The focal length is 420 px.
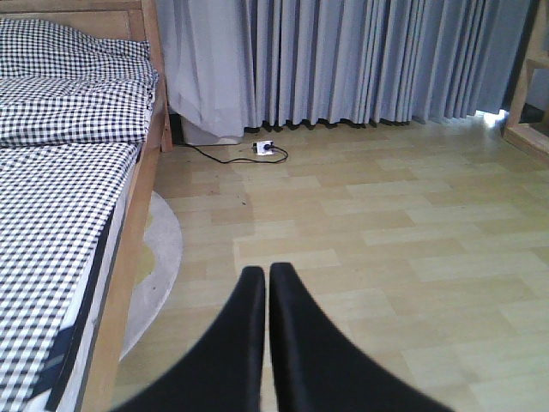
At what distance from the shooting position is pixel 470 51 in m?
2.589

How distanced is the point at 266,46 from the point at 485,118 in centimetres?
157.6

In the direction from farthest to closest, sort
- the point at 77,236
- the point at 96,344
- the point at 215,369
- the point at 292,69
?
the point at 292,69 > the point at 77,236 > the point at 96,344 > the point at 215,369

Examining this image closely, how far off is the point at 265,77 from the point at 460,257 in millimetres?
1475

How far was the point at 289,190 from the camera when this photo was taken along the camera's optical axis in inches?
80.86

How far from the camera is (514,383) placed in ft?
3.783

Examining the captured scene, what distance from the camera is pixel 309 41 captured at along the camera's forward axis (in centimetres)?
246.3

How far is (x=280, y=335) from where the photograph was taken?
92 millimetres

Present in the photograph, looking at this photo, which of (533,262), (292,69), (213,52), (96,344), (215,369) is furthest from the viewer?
(292,69)

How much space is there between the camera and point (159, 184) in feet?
6.871

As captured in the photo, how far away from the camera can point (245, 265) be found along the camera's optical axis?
5.135 feet

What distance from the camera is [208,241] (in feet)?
5.550

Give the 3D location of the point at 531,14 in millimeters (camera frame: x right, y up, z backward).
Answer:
(1535, 1007, -2470)

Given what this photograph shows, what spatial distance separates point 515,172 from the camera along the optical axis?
7.303 feet

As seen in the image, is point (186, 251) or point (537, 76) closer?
point (186, 251)

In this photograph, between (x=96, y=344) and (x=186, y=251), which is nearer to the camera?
(x=96, y=344)

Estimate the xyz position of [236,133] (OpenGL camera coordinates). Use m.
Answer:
(-0.167, 0.316, -2.447)

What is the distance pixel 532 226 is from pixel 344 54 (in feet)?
4.416

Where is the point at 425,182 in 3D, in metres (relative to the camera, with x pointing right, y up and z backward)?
(0.796, 0.030, -2.121)

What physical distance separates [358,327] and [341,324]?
0.050 meters

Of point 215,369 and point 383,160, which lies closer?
point 215,369

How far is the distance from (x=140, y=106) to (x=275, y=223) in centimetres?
73.1

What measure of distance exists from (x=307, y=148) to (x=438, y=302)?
1.267 metres
